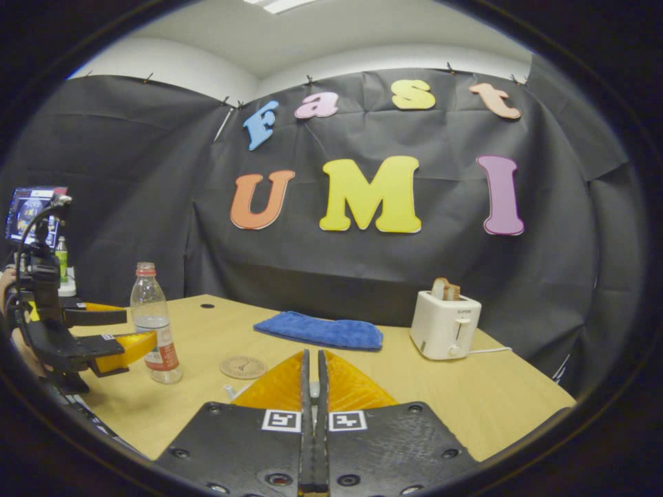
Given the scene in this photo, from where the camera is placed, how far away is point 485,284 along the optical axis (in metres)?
0.626

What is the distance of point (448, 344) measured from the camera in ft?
1.395

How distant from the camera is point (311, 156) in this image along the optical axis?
0.934 metres

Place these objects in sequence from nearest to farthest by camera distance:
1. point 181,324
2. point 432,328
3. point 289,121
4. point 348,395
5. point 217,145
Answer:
1. point 348,395
2. point 432,328
3. point 181,324
4. point 289,121
5. point 217,145

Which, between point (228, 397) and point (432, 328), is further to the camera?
point (432, 328)

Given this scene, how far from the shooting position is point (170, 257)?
1022 mm

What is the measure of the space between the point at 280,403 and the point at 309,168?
0.976 meters

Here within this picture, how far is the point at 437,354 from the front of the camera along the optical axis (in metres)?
0.433

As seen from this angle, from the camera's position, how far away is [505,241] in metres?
0.601

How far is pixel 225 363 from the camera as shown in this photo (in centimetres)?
36.9

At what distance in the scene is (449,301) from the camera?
479mm

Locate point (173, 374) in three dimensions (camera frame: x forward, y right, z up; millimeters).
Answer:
(248, -256, -229)

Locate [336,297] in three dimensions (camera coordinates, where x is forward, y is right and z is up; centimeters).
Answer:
(81.8, 2.1, -20.3)

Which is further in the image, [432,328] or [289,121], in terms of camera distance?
[289,121]

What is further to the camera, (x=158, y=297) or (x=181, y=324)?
(x=181, y=324)

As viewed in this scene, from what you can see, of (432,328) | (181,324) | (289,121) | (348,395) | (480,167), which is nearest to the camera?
(348,395)

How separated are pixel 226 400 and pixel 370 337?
16.01 inches

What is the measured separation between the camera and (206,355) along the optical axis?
388 mm

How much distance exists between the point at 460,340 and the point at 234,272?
0.973 metres

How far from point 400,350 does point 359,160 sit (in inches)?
30.01

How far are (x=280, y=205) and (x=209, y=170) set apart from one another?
2.177 ft

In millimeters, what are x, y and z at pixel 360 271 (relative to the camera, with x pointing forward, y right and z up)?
(783, 101, -88)

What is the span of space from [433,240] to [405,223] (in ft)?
0.371
